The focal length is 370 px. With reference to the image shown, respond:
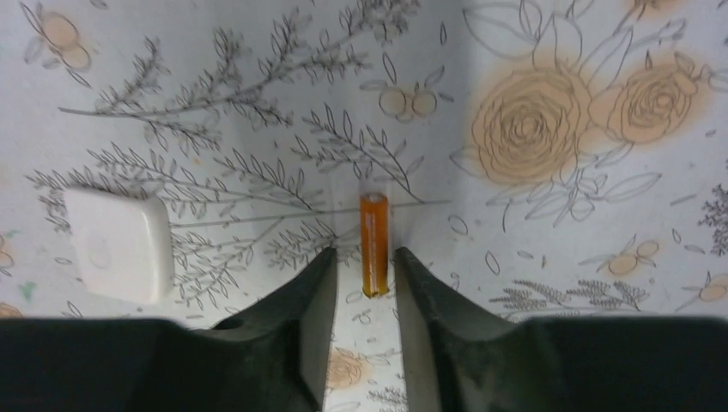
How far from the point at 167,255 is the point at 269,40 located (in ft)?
0.31

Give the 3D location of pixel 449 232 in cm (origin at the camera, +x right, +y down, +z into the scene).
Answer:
(3.2, 0.9, 14.7)

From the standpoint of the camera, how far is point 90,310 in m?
0.17

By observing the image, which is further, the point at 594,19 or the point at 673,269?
the point at 673,269

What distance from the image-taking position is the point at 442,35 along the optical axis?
0.374ft

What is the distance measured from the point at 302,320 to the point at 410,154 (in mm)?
75

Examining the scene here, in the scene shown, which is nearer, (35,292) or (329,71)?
(329,71)

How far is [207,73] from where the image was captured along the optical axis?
0.12 meters

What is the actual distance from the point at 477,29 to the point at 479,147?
1.50 inches

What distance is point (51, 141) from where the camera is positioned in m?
0.13

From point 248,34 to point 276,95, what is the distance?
19mm

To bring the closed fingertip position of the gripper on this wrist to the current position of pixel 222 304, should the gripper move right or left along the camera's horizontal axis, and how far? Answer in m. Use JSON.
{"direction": "left", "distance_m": 0.063}

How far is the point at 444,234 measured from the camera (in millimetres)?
148

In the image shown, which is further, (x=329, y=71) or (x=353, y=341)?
(x=353, y=341)

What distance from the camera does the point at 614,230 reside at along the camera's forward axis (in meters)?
0.15

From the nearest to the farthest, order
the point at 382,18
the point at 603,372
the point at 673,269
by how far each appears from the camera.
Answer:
1. the point at 603,372
2. the point at 382,18
3. the point at 673,269

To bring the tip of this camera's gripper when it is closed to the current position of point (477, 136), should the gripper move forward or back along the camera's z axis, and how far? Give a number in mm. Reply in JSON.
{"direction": "back", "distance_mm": 20}

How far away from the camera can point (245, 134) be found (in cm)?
12.8

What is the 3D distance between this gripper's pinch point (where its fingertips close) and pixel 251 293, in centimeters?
5.4

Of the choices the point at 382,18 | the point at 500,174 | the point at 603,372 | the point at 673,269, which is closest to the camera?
the point at 603,372

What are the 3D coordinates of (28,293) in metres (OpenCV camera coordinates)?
(-0.148, 0.036, 0.160)

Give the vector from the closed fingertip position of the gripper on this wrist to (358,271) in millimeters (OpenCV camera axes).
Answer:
(-3, 7, 6)

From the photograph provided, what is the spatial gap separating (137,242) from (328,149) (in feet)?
0.27

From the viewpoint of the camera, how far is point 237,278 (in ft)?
0.52

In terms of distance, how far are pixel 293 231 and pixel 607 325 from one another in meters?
0.12

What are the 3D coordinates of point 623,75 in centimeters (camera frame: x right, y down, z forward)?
(8.4, -4.4, 12.0)

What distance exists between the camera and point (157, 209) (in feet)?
0.46
